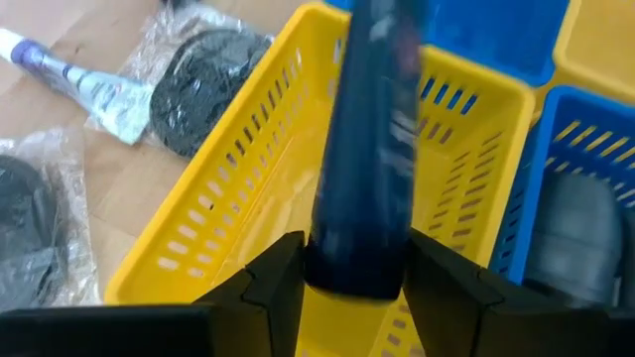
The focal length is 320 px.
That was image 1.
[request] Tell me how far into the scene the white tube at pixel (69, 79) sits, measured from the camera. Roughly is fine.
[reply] around 17cm
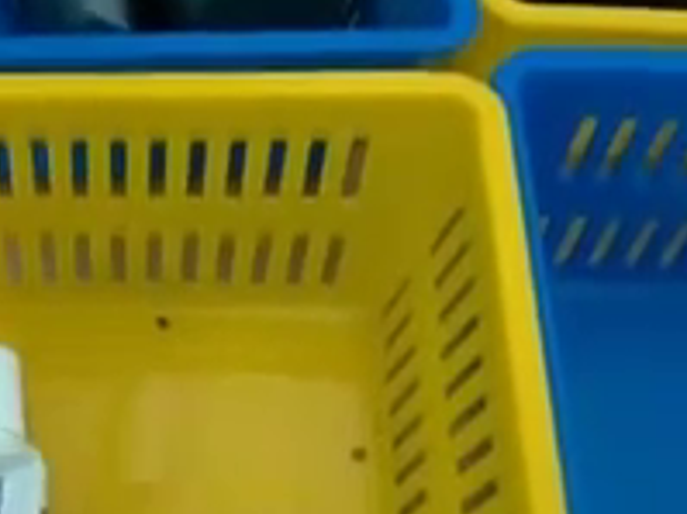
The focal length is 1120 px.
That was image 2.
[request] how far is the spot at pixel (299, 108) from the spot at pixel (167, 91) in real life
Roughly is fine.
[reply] around 2cm
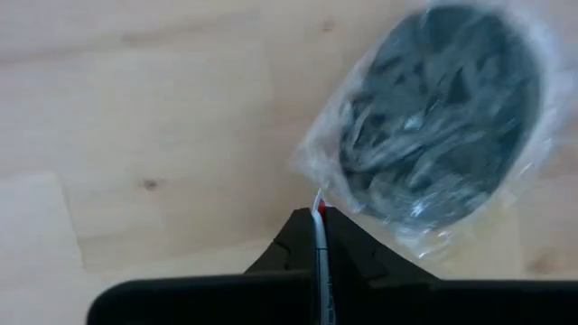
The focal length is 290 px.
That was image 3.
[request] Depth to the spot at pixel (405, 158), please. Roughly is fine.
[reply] around 12cm
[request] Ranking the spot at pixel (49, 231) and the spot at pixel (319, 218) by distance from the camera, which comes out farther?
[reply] the spot at pixel (49, 231)
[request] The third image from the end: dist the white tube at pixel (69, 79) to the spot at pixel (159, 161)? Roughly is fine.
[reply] around 6cm
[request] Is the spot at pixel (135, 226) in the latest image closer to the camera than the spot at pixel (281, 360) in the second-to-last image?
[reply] yep
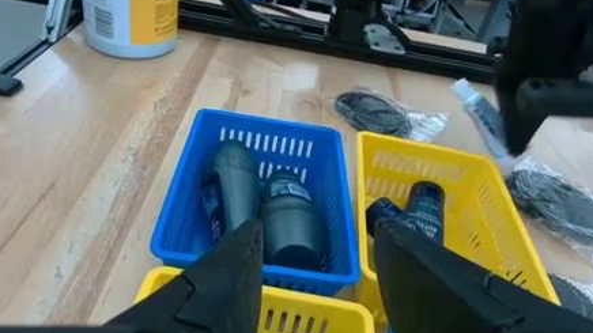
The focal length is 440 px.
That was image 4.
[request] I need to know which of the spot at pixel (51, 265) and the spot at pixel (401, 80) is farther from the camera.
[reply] the spot at pixel (401, 80)
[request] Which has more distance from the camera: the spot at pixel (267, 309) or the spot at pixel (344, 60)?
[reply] the spot at pixel (344, 60)
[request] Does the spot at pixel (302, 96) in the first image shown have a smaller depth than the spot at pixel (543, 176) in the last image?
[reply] yep
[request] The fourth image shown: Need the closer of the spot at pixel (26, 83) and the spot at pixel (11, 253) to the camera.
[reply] the spot at pixel (11, 253)
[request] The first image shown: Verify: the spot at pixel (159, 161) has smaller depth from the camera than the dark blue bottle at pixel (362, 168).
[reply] nope
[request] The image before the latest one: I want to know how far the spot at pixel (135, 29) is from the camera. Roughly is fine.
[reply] around 11cm
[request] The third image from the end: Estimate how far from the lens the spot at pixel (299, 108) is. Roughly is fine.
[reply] around 20cm
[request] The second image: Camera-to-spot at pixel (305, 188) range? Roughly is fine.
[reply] around 21cm
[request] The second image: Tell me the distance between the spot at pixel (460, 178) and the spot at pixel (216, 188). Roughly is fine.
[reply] around 4cm
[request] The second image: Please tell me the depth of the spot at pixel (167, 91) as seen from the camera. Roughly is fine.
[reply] around 19cm
